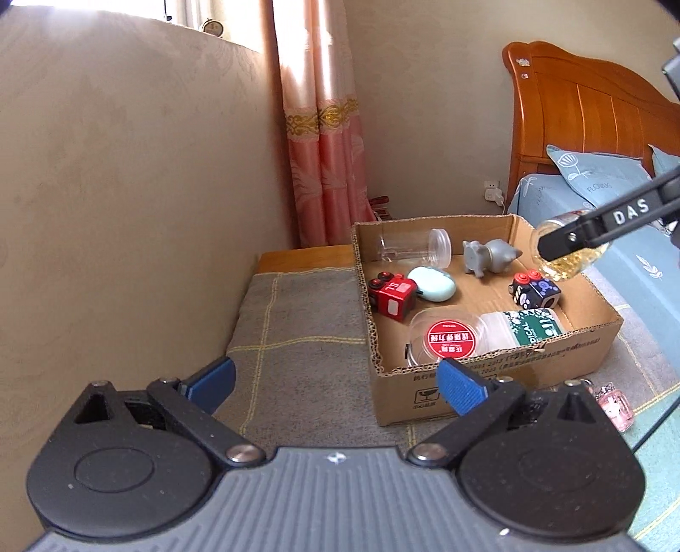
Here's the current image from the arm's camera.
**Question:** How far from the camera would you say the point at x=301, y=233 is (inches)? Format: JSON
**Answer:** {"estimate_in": 32.3}

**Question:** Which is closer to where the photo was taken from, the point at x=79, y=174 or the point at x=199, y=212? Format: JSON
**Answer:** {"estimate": "point at x=79, y=174"}

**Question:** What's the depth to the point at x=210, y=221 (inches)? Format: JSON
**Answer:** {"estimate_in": 13.2}

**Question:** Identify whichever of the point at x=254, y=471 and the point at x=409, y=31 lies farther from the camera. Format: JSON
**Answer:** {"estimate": "point at x=409, y=31"}

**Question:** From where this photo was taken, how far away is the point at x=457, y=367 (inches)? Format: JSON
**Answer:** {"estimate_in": 4.8}

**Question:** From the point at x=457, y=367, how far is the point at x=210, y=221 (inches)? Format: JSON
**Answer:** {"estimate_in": 12.1}

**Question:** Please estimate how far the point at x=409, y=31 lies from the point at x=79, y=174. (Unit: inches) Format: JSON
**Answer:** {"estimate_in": 54.2}

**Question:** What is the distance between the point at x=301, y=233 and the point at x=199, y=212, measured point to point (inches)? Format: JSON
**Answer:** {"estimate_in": 20.3}

